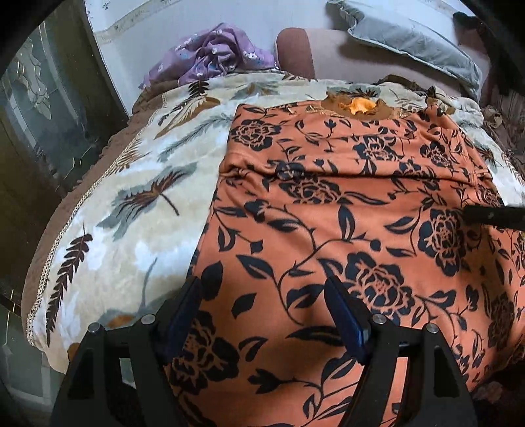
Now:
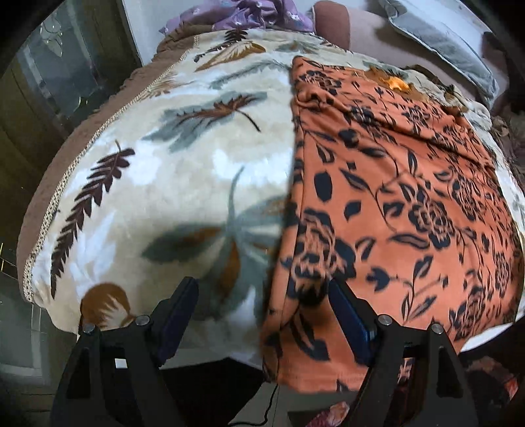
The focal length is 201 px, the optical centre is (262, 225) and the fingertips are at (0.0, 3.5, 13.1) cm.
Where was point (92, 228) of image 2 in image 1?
[67, 300]
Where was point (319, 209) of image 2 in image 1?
[201, 309]
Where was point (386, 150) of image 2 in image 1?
[299, 220]
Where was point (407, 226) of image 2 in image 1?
[320, 316]
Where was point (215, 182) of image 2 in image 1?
[135, 273]
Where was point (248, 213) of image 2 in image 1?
[154, 304]
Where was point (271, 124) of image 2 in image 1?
[189, 204]
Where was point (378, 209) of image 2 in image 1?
[279, 300]
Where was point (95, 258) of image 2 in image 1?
[70, 324]
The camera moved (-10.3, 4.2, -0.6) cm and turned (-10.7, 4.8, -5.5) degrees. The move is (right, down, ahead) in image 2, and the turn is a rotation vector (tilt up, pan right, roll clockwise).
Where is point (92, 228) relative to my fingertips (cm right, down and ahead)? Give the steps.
Match in image 1: (67, 300)
Lens distortion: too large to triangulate
Depth ≈ 15.3 cm
Right of the camera ≈ -17.5 cm
Down from the camera ≈ 0.3 cm
Offset = (right, down, depth) - fingertips = (-17.5, 0.3, 15.3) - (0.0, 3.5, 13.1) = (-17.5, -3.2, 2.2) cm
Is that point where the fingertips would close? no
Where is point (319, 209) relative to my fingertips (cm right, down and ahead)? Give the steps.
Match in image 1: (201, 309)
Lens distortion: small
Corrected for the turn = (201, 309) rotated by (10.7, -4.8, 5.5) degrees = (180, 263)
Parallax in x = 180 - 319 = -139 px
Pixels from centre = 180 - 262 = -82 px
Depth = (focal length · move right - pixels from centre · move ahead) / parallax = (201 · (-10.3) - (-82) · (-0.6)) / (-139) = (-2070.3 - 49.2) / (-139) = -2119.5 / (-139) = 15.2 cm
Right of the camera ≈ 4.5 cm
Down from the camera ≈ -1.2 cm
Offset = (right, down, depth) - fingertips = (4.5, -1.2, 15.2) - (0.0, 3.5, 13.1) = (4.5, -4.7, 2.1) cm
Is that point where the fingertips would close? no
